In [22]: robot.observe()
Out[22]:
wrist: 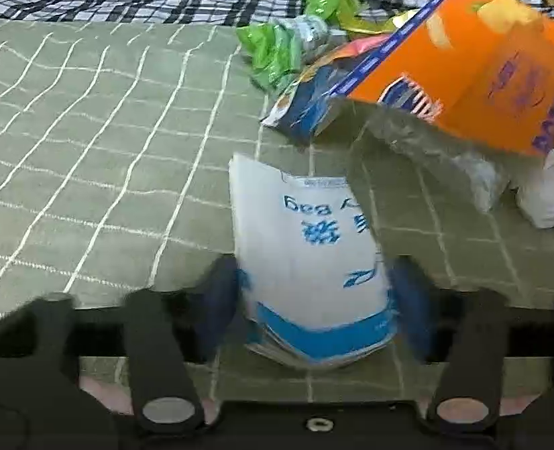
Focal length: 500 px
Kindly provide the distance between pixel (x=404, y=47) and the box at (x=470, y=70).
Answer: Approximately 3.5 centimetres.
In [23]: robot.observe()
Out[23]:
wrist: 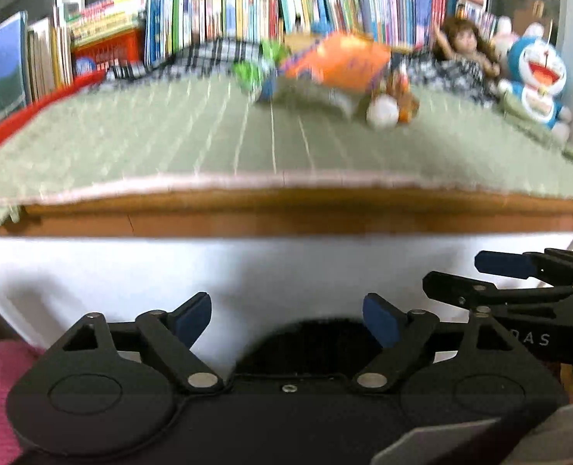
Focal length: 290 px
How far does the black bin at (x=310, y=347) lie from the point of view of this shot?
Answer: Looks like 39.9 centimetres.
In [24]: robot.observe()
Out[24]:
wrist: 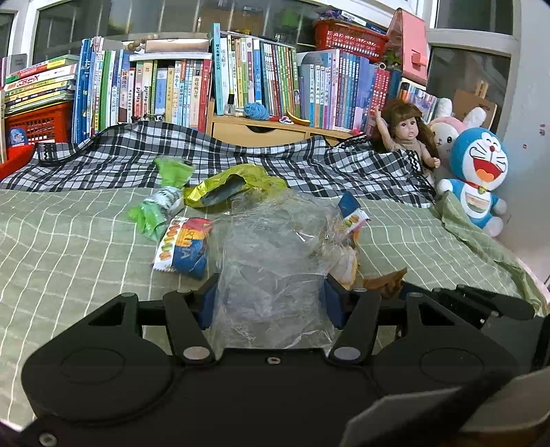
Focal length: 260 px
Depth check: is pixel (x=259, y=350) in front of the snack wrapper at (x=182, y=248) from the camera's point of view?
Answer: yes
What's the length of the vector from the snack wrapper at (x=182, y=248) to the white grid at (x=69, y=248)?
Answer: Estimated: 14.8 centimetres.
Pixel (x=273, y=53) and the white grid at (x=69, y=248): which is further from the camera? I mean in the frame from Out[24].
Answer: I think pixel (x=273, y=53).
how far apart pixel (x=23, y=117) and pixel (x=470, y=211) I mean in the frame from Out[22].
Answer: About 26.4 centimetres.
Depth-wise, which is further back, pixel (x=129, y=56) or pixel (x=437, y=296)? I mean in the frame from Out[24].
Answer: Pixel (x=129, y=56) is further.
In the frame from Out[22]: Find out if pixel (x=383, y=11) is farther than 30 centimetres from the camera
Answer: yes
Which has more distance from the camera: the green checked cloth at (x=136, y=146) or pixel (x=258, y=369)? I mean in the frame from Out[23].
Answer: Pixel (x=258, y=369) is farther.
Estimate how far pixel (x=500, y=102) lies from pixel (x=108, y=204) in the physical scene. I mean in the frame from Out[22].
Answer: approx 18.9 centimetres
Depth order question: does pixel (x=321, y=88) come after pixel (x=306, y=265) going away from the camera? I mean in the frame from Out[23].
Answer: no
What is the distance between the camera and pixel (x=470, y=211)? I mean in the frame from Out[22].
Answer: The depth is 24.1 centimetres.
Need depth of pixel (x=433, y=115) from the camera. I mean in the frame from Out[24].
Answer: Depth: 64.0 centimetres.
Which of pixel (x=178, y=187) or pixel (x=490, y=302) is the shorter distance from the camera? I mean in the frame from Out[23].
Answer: Pixel (x=490, y=302), it seems.
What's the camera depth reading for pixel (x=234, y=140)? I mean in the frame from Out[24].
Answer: I'd estimate 59.8 centimetres.
